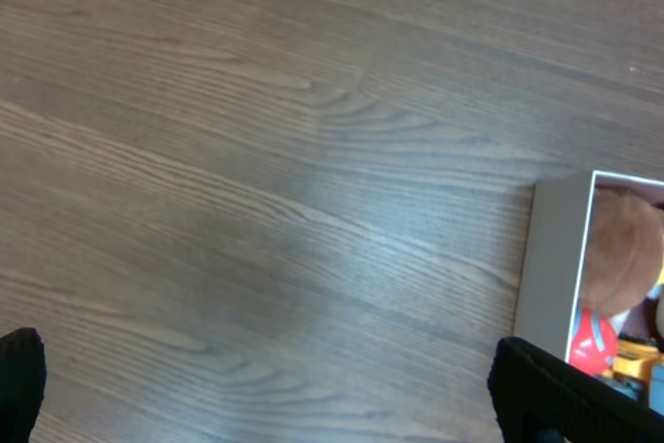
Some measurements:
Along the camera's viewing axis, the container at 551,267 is 387 mm out.
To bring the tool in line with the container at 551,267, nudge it right.
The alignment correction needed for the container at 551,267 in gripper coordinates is 239 mm to the right and 157 mm down.
